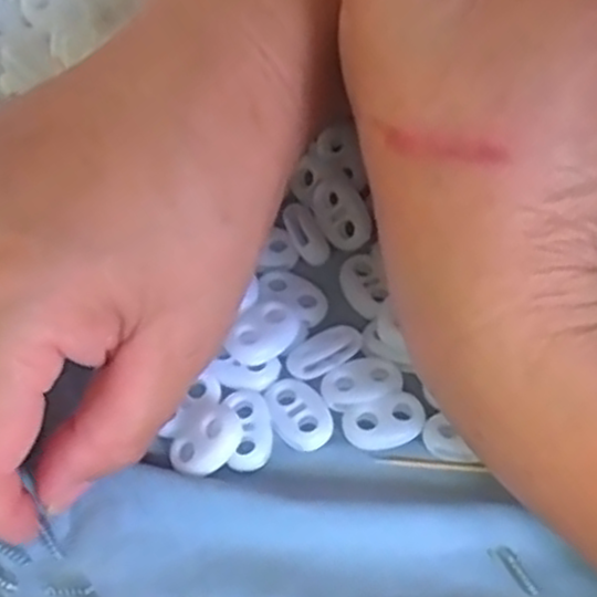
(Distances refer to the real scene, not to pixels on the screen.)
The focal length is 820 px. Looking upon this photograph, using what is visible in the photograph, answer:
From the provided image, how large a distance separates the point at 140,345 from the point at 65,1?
132 millimetres

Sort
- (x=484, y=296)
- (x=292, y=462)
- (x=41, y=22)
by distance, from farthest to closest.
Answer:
(x=41, y=22) → (x=292, y=462) → (x=484, y=296)

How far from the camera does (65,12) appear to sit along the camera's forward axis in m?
0.261

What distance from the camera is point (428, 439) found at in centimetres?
21.5

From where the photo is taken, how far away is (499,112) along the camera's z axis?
0.524ft

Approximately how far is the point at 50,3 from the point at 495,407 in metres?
0.187

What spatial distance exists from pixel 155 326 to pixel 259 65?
6.2cm

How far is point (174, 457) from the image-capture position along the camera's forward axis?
213 millimetres

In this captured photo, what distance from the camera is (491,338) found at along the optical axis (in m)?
0.158

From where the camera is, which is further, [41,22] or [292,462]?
[41,22]

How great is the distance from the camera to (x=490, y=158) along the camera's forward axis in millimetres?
159

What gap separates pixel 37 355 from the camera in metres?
0.163

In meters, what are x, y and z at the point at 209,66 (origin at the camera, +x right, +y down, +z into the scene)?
(-0.019, -0.048, 0.184)

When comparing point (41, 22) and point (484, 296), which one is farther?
point (41, 22)

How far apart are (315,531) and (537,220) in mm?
95

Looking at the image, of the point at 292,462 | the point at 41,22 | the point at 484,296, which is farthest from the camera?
the point at 41,22

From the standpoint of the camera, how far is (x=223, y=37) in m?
0.189

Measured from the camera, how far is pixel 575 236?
160mm

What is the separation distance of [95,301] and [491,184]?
0.081 m

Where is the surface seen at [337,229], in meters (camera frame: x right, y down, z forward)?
(0.012, -0.020, 0.249)

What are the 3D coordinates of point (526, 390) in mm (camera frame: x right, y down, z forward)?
(44, 18, 157)

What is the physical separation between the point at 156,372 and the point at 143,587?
5.8 centimetres
